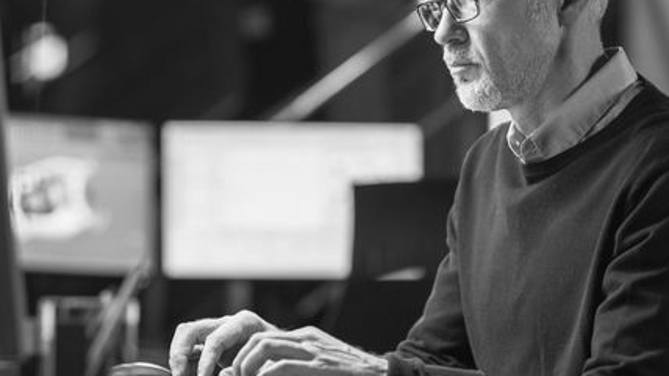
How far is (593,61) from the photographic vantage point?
2.63 meters

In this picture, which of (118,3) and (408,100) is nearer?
(408,100)

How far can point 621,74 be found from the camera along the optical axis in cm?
255

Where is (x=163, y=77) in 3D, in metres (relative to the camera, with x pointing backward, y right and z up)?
(-9.94, -0.90, 0.58)

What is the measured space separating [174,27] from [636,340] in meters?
7.83

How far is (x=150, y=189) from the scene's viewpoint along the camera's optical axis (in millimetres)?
5344

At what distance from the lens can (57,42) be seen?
10.2 meters

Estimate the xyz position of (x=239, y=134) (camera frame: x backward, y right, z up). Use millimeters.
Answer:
(-5340, -266, 149)

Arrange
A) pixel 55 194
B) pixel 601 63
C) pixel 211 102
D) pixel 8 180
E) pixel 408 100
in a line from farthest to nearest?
1. pixel 211 102
2. pixel 408 100
3. pixel 55 194
4. pixel 601 63
5. pixel 8 180

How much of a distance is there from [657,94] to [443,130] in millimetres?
4147

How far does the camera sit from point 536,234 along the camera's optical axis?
2.51 meters

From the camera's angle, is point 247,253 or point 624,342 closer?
point 624,342

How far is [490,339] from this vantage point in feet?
8.47

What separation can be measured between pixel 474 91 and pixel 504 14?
12cm

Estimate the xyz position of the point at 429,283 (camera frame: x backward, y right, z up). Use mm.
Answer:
(-3400, 168, -169)

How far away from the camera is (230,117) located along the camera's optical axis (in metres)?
6.73

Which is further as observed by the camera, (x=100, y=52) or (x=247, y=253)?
(x=100, y=52)

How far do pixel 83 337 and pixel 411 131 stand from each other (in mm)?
3752

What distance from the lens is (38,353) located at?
192 cm

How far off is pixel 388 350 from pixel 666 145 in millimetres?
1113

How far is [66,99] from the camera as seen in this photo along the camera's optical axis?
9938 millimetres

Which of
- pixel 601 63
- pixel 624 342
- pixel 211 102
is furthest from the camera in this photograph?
pixel 211 102

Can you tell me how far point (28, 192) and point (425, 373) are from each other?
3005 mm
